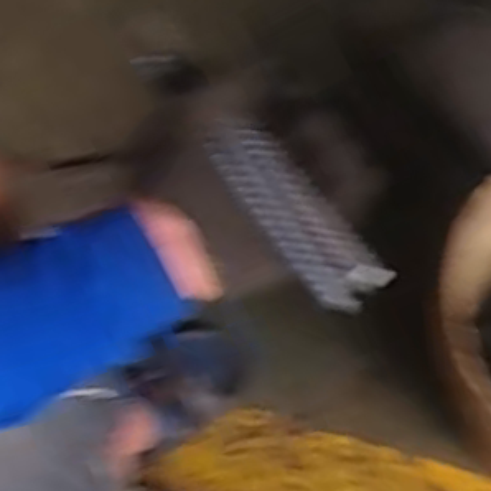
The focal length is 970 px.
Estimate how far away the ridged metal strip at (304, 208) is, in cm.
56.2
